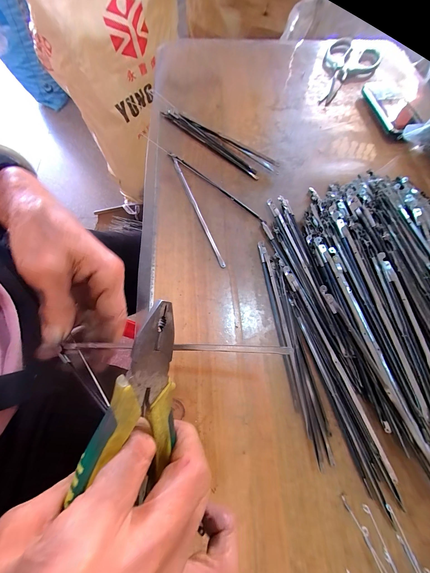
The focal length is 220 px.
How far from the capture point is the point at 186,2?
0.729 m

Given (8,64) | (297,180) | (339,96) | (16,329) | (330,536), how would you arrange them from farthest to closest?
(8,64) > (339,96) > (297,180) > (16,329) > (330,536)

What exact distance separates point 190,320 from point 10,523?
15.5 centimetres

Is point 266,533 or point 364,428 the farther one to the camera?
point 364,428

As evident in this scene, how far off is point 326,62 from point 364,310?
0.499 metres

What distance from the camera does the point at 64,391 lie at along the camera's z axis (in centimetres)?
25.6

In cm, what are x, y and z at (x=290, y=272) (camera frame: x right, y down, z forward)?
(7.8, -1.4, 22.5)

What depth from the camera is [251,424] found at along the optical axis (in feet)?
0.604

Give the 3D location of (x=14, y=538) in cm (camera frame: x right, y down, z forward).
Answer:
(-8.5, 10.7, 9.2)

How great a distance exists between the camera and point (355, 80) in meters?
0.395

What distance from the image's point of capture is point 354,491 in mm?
168

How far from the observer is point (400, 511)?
0.164 meters

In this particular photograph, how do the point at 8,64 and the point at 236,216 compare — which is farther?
the point at 8,64

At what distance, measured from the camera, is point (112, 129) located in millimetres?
642

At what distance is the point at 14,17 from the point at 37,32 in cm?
106.4

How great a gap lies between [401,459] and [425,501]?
28 mm

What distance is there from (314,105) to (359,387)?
0.424m

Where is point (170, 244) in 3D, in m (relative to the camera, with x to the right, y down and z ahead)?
(-0.052, -0.049, 0.253)

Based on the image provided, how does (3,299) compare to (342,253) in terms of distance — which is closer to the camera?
(342,253)

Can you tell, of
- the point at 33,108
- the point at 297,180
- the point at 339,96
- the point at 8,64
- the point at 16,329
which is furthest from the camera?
the point at 33,108

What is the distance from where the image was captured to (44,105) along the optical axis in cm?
134.2

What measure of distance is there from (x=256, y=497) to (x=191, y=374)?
102 mm

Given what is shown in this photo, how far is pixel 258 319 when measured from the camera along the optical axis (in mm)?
219
